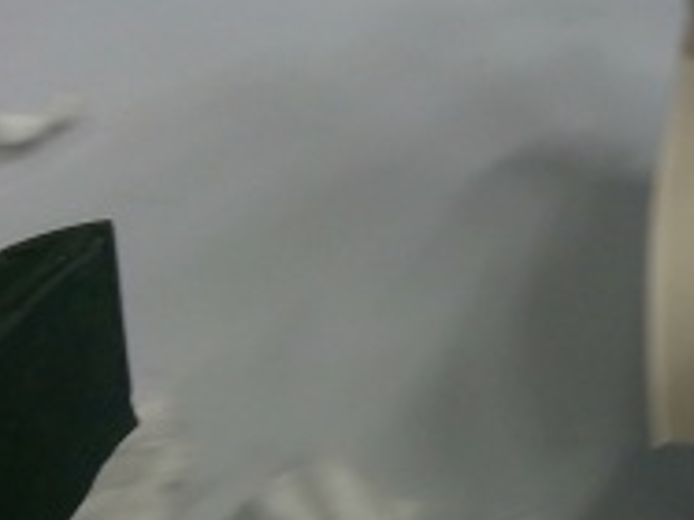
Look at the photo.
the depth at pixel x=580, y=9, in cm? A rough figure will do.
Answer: 34 centimetres.
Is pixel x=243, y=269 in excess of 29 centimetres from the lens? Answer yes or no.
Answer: No.
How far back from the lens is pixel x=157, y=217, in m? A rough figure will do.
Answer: 0.23 metres.
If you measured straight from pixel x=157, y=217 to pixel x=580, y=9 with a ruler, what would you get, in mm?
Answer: 209 millimetres.
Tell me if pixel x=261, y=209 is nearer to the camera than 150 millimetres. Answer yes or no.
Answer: No.
